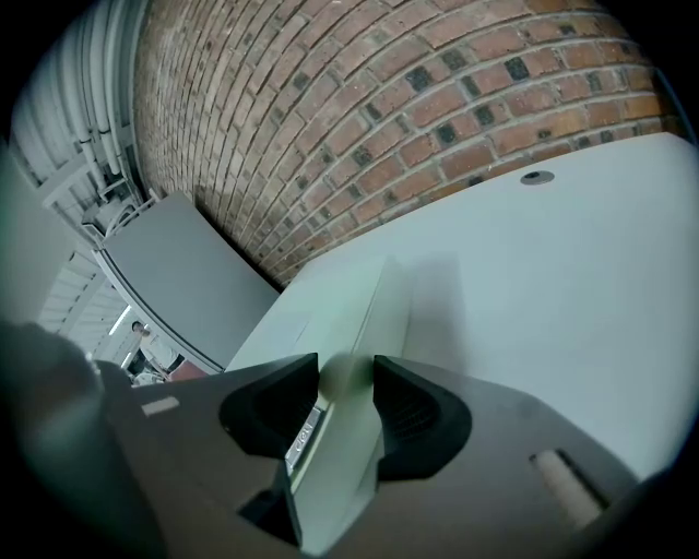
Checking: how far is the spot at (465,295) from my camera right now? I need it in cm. Roughly 14.1 centimetres.
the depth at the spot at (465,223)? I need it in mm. The depth is 209 millimetres.
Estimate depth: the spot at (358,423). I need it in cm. Depth: 8.9 centimetres.
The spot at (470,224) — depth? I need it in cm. The camera is 20.0 centimetres from the spot at (470,224).
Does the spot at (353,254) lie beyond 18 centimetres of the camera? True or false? True
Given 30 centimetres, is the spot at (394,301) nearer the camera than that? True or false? True
